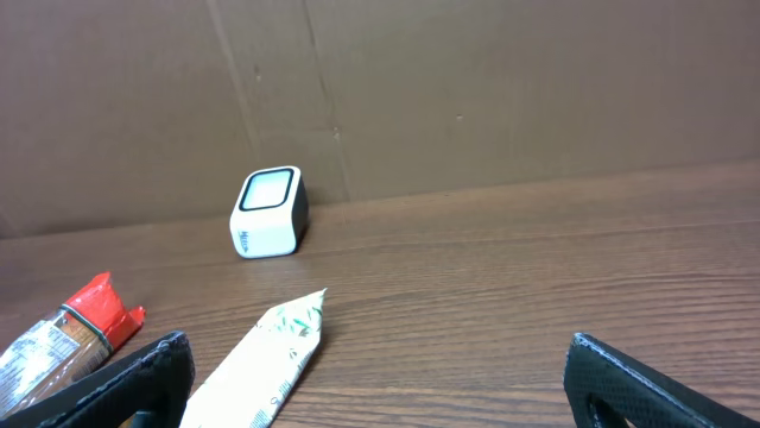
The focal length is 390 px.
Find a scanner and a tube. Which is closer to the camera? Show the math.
Scanner: pixel (267, 213), depth ≈ 51.3 cm
Tube: pixel (257, 369), depth ≈ 30.0 cm
Depths: 30.0 < 51.3
Answer: tube
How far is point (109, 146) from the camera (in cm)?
68.9
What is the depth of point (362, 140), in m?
0.610
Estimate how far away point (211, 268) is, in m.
0.533
